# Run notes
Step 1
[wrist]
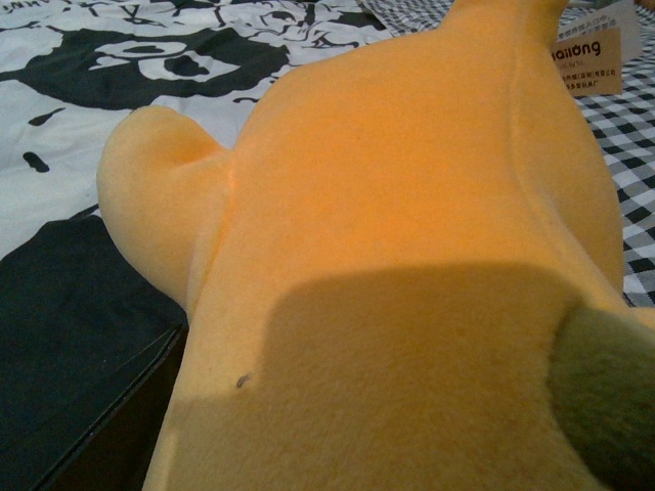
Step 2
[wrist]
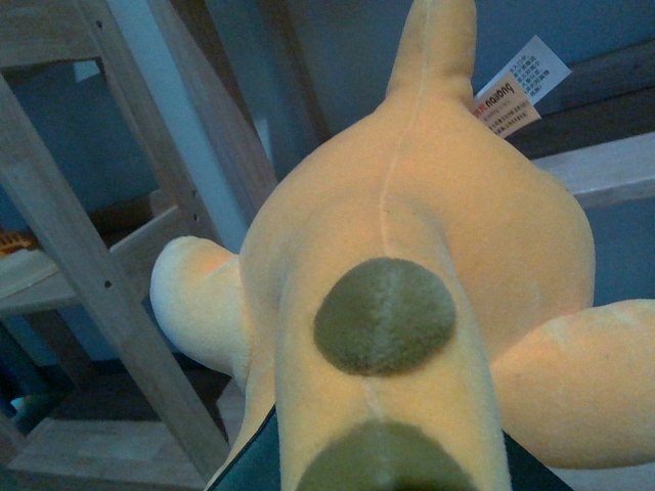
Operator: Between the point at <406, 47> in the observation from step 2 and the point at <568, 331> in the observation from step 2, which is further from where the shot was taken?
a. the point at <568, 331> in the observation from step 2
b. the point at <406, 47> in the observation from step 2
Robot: b
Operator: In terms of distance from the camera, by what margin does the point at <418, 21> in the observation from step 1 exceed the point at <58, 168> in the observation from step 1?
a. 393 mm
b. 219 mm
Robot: a
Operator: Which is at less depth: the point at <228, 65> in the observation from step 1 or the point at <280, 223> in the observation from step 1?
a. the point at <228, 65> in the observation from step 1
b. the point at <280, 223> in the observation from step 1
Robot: b
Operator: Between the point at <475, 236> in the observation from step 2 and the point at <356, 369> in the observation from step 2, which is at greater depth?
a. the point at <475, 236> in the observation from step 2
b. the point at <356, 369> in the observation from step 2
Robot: a
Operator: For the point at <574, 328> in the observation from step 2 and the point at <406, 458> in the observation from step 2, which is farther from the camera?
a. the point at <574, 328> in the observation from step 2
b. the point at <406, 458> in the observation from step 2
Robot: a
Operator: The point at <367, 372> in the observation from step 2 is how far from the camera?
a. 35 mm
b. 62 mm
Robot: b
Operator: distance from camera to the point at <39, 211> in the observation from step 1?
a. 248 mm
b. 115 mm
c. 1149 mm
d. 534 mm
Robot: a
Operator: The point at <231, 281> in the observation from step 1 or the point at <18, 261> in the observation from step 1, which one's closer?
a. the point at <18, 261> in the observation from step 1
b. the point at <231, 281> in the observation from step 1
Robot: b
